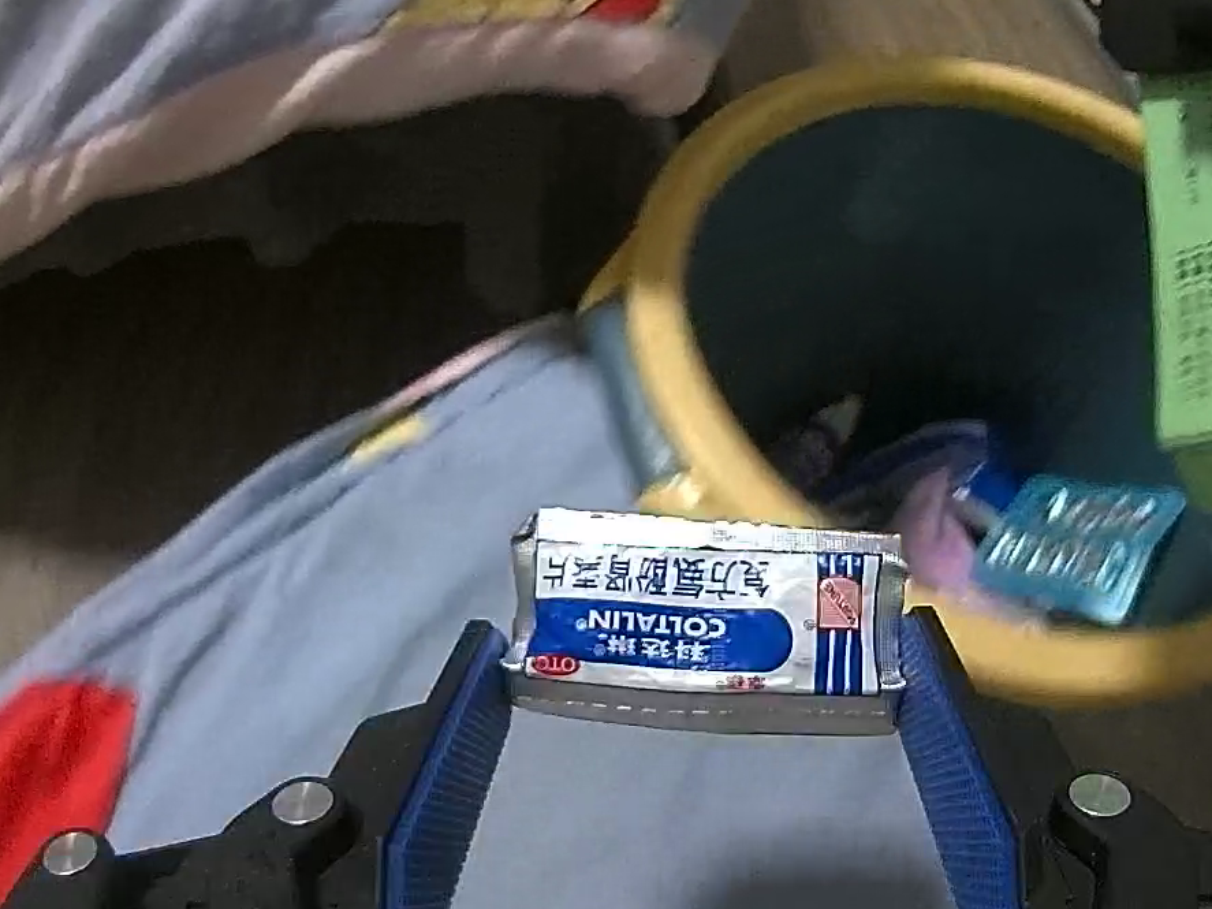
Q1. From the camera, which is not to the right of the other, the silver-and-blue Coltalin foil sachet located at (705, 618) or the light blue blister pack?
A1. the silver-and-blue Coltalin foil sachet

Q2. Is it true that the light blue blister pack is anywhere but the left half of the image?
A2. yes

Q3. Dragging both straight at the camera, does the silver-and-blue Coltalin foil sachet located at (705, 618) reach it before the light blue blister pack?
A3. yes

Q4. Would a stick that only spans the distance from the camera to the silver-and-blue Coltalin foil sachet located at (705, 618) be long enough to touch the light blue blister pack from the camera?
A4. no

